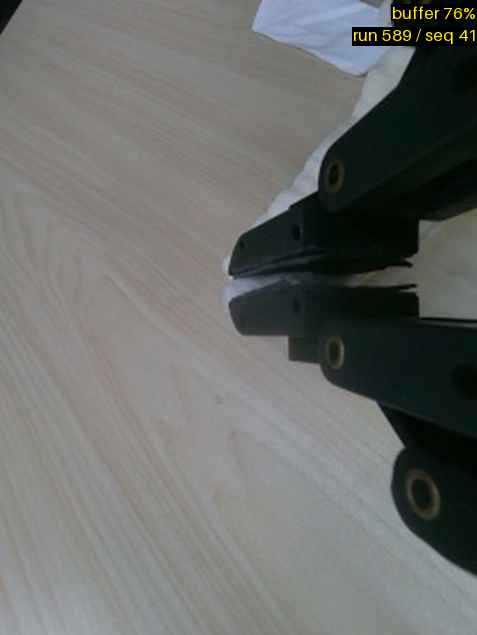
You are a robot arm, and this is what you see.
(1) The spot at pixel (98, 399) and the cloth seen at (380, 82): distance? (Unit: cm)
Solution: 18.3 cm.
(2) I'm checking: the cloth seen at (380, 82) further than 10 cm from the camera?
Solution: Yes.
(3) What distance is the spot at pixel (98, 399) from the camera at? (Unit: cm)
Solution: 20.0 cm.
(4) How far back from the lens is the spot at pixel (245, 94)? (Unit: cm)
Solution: 21.4 cm.
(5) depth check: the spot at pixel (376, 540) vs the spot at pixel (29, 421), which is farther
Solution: The spot at pixel (29, 421).
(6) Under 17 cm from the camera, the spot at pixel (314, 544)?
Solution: Yes.
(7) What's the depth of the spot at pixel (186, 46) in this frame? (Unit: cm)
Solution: 25.1 cm.
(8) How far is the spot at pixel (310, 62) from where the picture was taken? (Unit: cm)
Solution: 19.9 cm.
